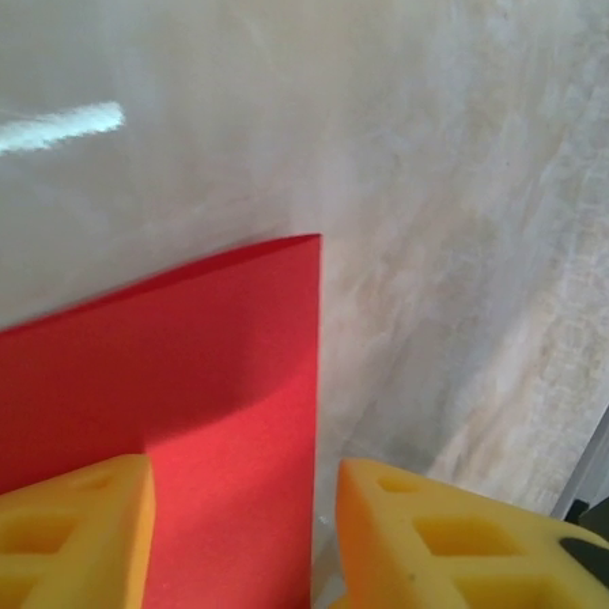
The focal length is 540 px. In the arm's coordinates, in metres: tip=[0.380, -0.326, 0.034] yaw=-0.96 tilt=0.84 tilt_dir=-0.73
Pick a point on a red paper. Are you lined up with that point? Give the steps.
Red paper: at (188, 367)
Spot straight below the gripper: (197, 454)
Error right in the image ~ -0.003 m
Error up in the image ~ 0.019 m
Image right, in the arm's axes = (cos(yaw), sin(yaw)) = (cos(-0.96), sin(-0.96)) = (0.574, -0.819)
Image up, in the arm's axes = (-sin(yaw), cos(yaw)) = (0.819, 0.574)
Move = error right * image right + error up * image up = -0.003 * (0.574, -0.819) + 0.019 * (0.819, 0.574) = (0.014, 0.013) m
New position = tip + move = (0.380, -0.326) + (0.014, 0.013) = (0.394, -0.313) m
Distance to move = sqrt(0.014**2 + 0.013**2) = 0.019 m
Lined up (within 0.02 m)? 0.019 < 0.02, so yes
